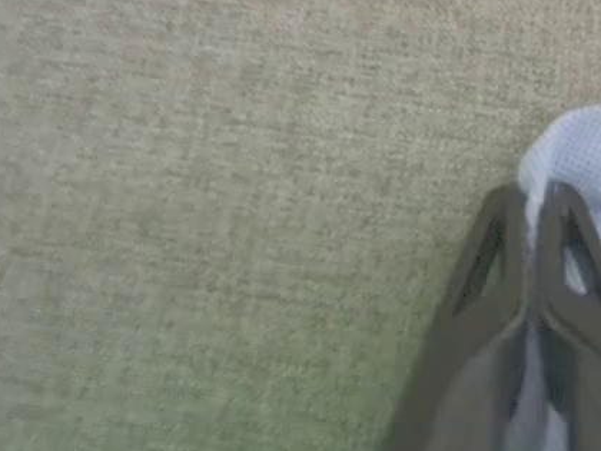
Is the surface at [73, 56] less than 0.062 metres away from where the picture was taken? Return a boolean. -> false
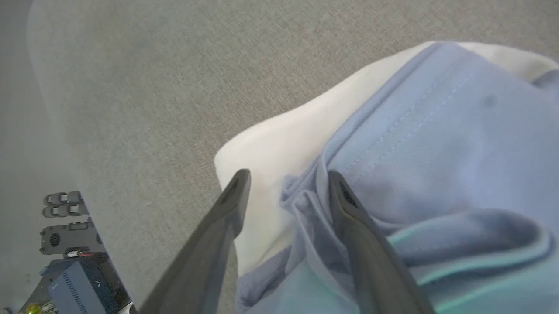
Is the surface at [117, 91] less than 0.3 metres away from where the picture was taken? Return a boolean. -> true
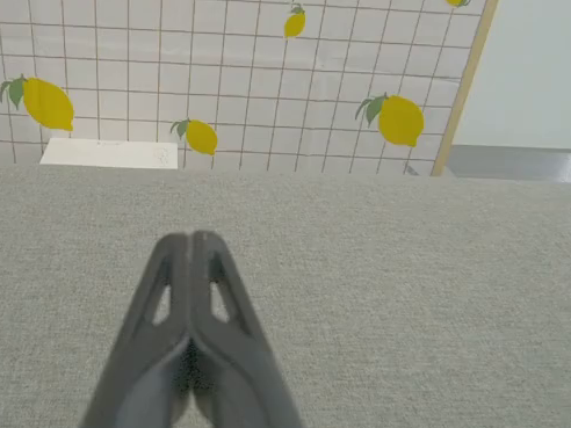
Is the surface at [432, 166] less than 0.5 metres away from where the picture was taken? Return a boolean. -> false
